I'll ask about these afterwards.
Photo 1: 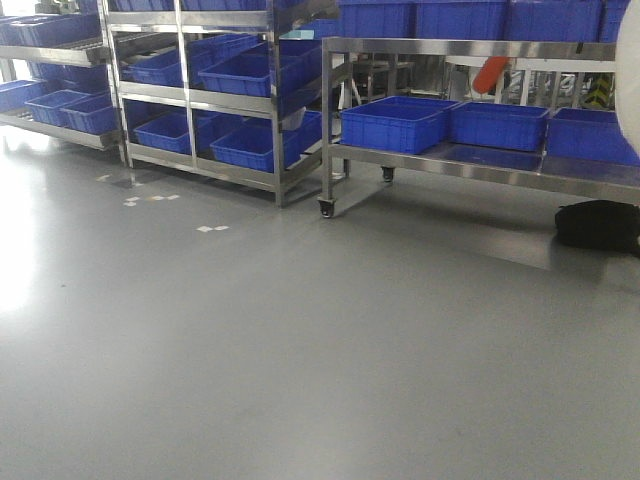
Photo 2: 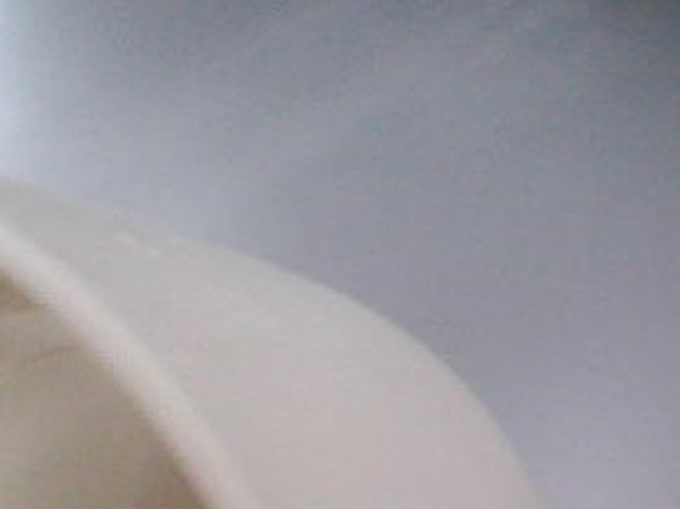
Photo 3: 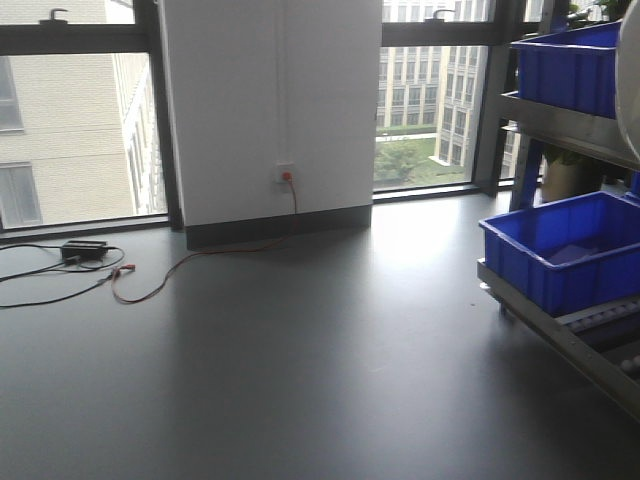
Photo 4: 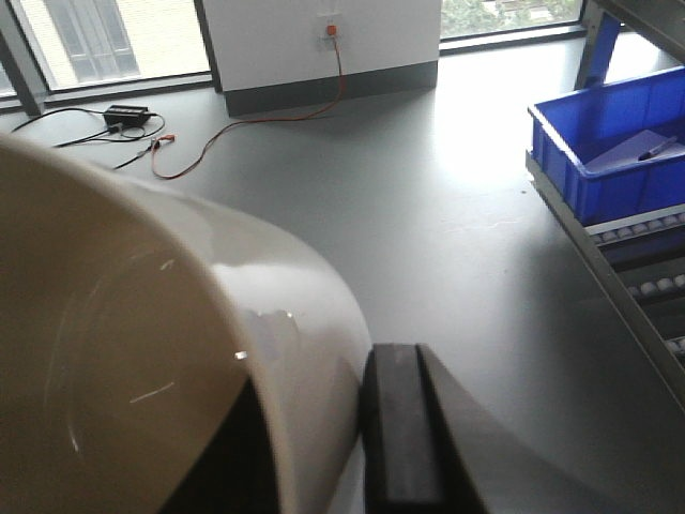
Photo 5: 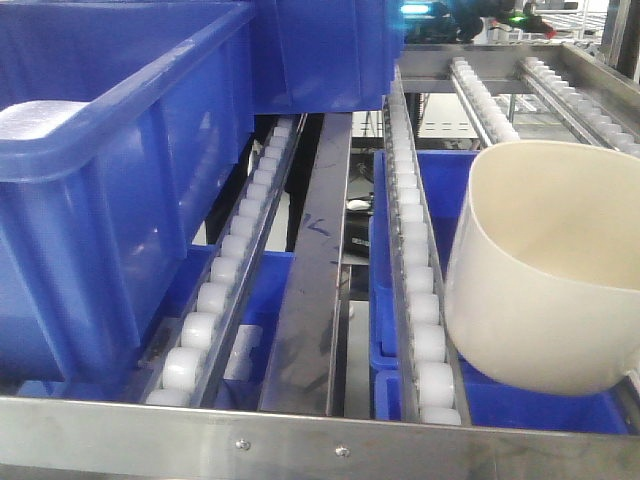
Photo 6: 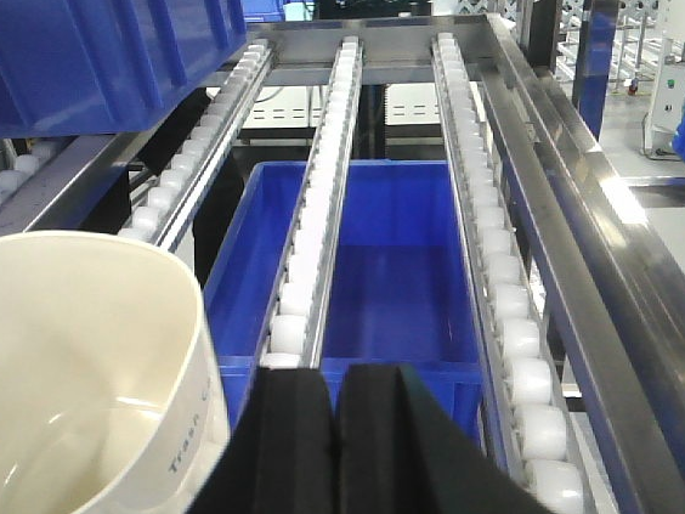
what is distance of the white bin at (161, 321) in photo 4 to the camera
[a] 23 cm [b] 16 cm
[b] 16 cm
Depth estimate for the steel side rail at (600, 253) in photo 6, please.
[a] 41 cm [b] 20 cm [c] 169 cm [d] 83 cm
[a] 41 cm
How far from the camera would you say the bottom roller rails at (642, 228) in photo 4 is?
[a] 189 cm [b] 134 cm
[b] 134 cm
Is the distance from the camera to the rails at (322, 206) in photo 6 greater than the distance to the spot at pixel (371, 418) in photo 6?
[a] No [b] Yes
[b] Yes
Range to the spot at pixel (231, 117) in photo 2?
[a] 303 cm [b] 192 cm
[b] 192 cm
